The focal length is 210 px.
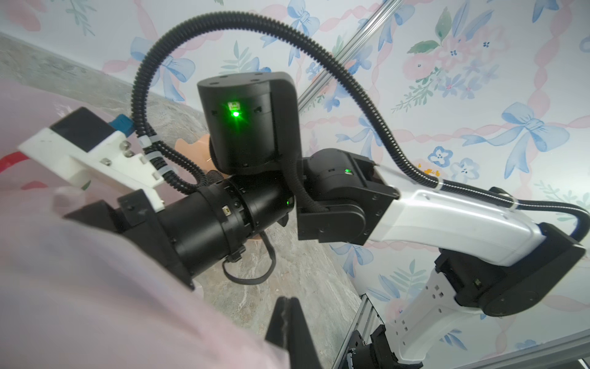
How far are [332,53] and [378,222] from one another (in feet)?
2.585

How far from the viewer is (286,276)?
49.2cm

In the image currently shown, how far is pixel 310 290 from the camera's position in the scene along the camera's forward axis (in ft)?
1.743

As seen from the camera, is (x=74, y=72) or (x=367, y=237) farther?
(x=74, y=72)

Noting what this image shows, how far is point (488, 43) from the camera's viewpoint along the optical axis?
1.963 ft

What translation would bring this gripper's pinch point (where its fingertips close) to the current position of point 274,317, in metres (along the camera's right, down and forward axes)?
(-0.006, -0.004, -0.017)

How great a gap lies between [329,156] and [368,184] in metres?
0.047

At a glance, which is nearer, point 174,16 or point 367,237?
point 367,237

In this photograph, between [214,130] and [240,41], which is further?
[240,41]

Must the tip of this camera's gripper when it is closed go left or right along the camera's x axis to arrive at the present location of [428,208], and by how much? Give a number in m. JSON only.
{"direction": "right", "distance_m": 0.122}

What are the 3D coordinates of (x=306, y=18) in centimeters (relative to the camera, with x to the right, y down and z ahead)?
(4.8, -48.1, 62.2)

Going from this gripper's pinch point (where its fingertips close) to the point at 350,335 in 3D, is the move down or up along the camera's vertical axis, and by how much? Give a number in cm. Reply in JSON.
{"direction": "down", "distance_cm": 31.2}

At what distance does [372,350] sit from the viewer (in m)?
0.439

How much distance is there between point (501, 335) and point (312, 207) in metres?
0.812

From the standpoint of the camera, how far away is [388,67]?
0.741 meters

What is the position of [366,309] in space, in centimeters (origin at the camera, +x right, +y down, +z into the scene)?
(25.6, 38.3, 69.6)

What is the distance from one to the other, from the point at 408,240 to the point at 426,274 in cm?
60.8

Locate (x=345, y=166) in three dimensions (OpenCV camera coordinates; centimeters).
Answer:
(4.8, -1.8, 18.3)

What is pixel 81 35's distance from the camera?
1.298 ft

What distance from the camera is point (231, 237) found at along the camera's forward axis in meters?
0.151

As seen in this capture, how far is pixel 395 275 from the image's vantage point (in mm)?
714

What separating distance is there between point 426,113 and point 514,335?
64.4cm

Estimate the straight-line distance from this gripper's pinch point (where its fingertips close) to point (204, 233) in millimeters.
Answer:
79

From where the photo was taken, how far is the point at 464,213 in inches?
7.55

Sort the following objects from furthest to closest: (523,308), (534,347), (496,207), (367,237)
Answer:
(534,347) > (523,308) > (496,207) > (367,237)

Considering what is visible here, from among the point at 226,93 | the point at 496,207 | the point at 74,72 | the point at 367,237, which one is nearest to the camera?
the point at 226,93

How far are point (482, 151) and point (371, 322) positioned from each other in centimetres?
59.1
